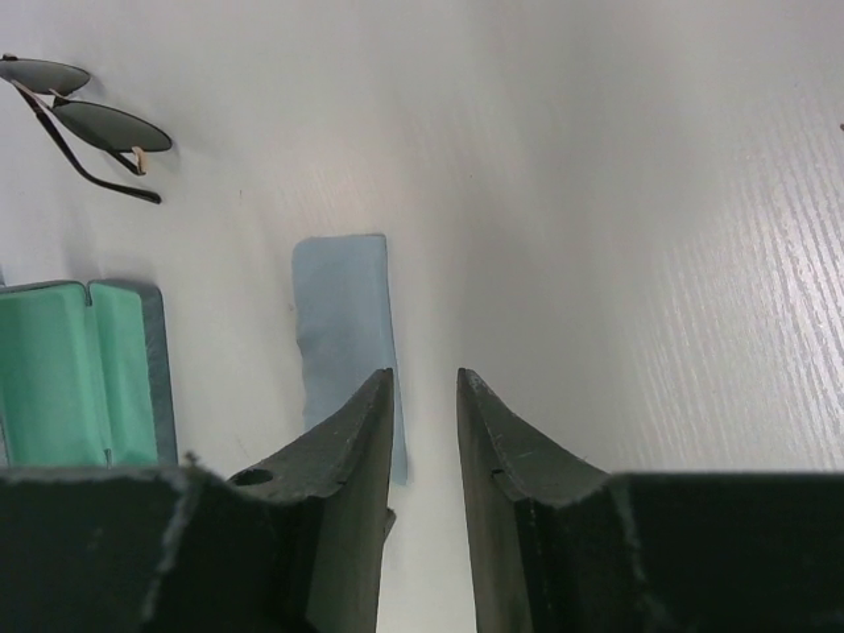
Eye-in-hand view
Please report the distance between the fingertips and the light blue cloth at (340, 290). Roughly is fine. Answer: 15 cm.
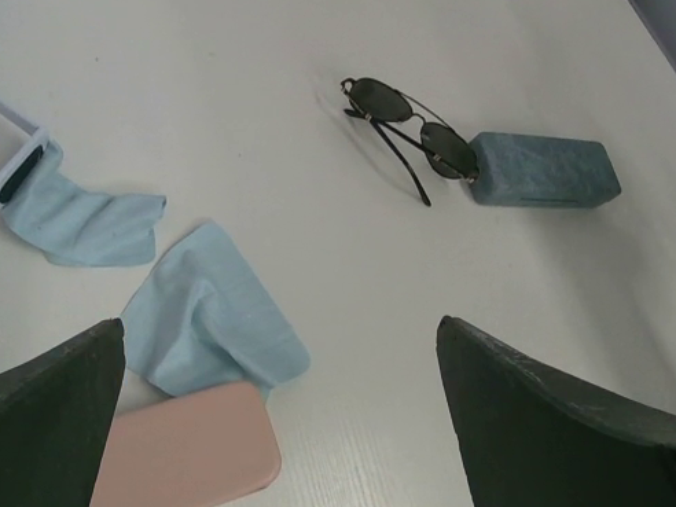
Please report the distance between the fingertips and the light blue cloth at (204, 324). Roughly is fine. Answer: 24 cm.
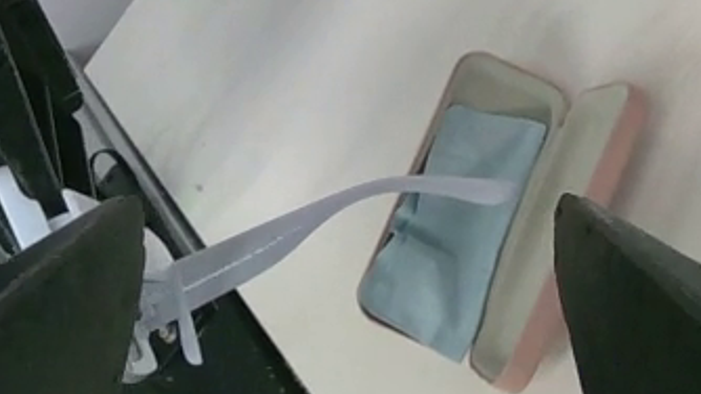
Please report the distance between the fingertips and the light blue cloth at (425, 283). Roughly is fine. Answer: 31 cm.
